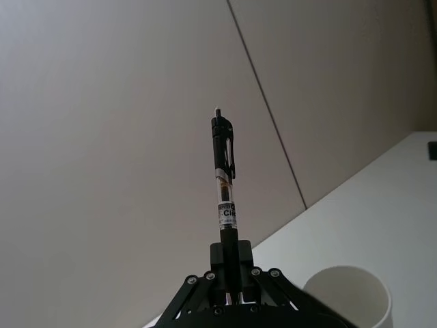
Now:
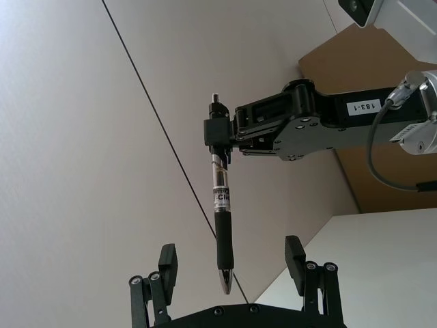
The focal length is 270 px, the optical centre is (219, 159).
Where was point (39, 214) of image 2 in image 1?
[119, 103]
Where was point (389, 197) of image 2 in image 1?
out of view
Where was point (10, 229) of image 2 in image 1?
[98, 114]
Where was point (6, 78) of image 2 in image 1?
out of view
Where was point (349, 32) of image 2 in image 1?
out of view
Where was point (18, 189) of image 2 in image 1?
[100, 78]
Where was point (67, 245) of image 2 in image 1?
[145, 133]
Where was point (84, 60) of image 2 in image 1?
out of view
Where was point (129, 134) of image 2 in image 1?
[199, 25]
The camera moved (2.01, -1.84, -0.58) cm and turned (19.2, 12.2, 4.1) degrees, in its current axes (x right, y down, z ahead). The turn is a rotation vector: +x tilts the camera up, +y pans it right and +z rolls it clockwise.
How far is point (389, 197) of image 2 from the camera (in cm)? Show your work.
Same point in image 1: out of view, so can't triangulate
Depth by eye ≈ 79.6 cm
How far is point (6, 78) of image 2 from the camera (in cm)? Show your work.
Same point in image 1: out of view, so can't triangulate
Depth by eye ≈ 44.5 cm
